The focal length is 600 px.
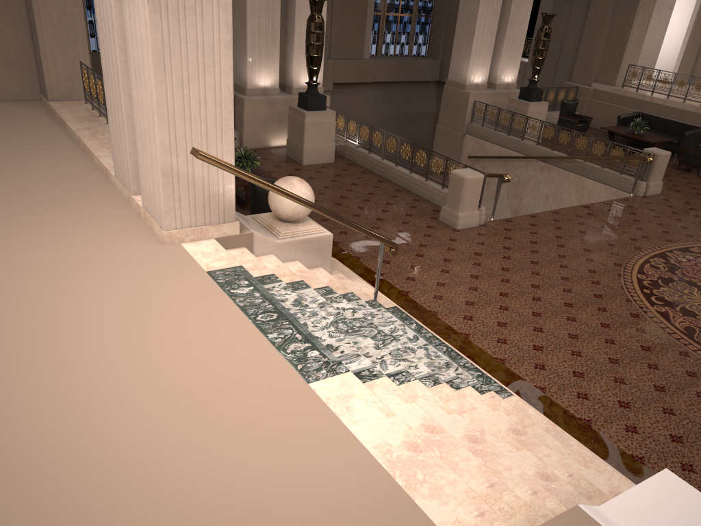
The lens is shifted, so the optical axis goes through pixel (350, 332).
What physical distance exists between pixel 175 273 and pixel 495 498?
10.5ft

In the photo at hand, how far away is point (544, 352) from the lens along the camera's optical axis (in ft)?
20.9

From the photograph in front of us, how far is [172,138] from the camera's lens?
516cm

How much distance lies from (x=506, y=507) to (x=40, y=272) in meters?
4.02

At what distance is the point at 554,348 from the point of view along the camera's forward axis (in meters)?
6.45

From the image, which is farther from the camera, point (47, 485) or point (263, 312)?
point (263, 312)

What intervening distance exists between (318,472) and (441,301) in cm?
429

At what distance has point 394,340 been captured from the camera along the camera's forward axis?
215 inches

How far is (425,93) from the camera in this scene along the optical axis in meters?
22.8

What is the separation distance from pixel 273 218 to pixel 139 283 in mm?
2137

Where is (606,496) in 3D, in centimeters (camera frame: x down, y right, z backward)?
(109, 170, -400)

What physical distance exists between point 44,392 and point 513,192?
41.0ft

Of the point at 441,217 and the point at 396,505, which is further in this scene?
the point at 441,217

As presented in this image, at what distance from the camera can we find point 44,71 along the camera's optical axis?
932cm

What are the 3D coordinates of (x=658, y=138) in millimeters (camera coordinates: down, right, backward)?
(-4632, 7358, -14389)

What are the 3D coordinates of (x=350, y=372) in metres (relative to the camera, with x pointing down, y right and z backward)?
(0.27, 0.00, -4.07)

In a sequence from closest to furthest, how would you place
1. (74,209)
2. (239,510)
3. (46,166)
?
1. (239,510)
2. (74,209)
3. (46,166)

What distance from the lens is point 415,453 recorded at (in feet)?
11.3

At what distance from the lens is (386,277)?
7604 millimetres

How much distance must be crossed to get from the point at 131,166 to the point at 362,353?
3.25m

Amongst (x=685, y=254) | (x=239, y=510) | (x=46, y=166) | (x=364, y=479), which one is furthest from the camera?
(x=685, y=254)

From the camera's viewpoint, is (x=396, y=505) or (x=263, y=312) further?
(x=263, y=312)

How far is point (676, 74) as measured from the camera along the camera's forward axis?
15.2 metres
